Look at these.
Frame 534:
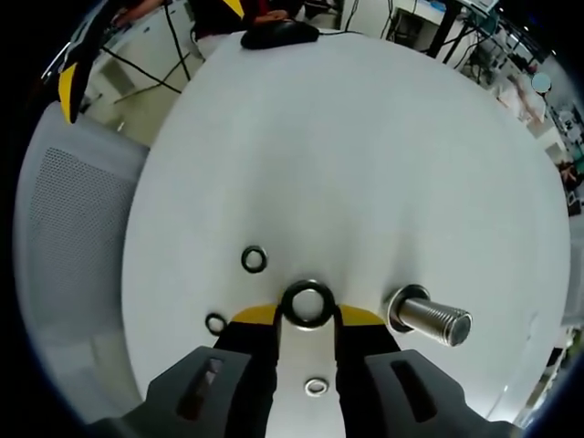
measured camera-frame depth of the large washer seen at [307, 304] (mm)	120
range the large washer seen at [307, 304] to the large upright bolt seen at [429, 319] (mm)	77
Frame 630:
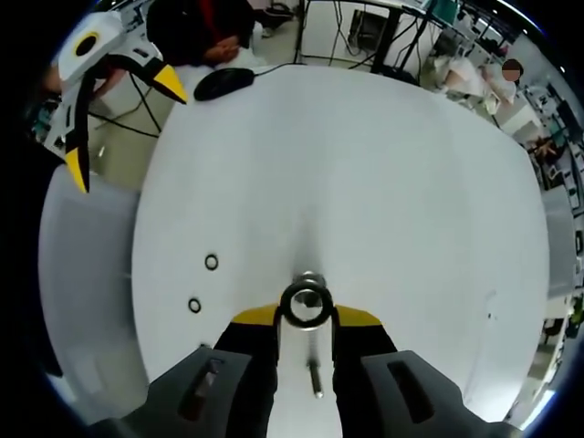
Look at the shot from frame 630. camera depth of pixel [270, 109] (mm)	250
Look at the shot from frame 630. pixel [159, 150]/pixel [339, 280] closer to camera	pixel [339, 280]
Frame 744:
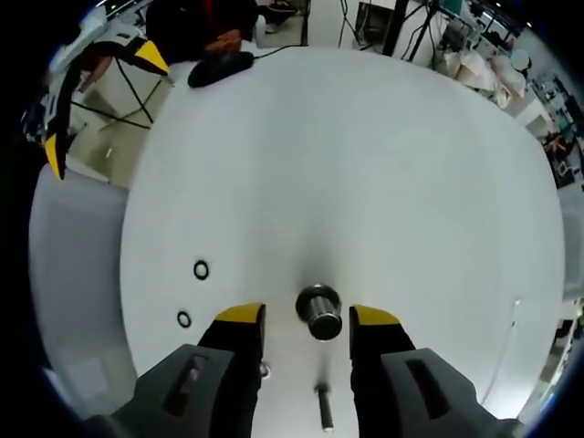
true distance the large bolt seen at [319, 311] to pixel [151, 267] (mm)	190
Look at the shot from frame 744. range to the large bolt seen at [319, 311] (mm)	100
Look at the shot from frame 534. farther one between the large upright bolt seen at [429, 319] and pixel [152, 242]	pixel [152, 242]
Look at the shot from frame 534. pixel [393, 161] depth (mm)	140
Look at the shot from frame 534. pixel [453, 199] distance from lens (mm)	133
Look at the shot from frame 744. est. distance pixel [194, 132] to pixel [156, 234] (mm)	133
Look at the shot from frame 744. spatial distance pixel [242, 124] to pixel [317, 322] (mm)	211
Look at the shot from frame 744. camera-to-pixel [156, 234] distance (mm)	176
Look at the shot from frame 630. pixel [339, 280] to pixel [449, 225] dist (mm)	184
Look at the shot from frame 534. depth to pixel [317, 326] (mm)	116
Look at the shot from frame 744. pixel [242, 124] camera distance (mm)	198
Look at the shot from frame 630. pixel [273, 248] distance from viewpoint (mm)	207
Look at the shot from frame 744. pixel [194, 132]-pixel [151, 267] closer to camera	pixel [151, 267]
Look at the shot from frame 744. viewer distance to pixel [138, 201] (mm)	186
